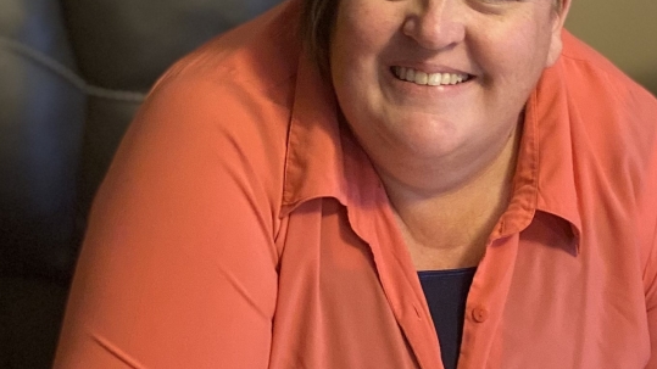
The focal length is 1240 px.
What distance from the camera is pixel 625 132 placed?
1120 millimetres

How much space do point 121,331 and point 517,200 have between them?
13.8 inches

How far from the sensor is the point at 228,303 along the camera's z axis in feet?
3.19

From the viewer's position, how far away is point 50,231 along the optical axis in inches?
61.7

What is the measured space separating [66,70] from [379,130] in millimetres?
652

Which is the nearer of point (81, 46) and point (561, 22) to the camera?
point (561, 22)

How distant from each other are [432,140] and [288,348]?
0.68 ft

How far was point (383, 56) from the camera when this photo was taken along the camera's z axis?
3.27 feet

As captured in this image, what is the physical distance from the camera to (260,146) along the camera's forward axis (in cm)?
102

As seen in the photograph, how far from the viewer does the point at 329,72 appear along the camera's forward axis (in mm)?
1068

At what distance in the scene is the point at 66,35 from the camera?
1547 millimetres

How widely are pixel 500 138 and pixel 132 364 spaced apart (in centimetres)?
37

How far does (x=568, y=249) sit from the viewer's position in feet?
3.52

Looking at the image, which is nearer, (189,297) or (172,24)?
(189,297)

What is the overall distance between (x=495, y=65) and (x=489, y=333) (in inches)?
8.9

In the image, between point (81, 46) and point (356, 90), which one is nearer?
point (356, 90)

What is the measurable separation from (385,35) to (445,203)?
0.59ft

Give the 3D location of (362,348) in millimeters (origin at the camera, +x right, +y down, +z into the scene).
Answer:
(28, 135, 1016)

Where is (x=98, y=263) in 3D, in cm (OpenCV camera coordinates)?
(-18, 6, 100)

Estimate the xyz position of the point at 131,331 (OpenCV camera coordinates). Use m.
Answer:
(-0.15, 0.11, 0.96)

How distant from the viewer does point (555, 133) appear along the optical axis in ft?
3.58
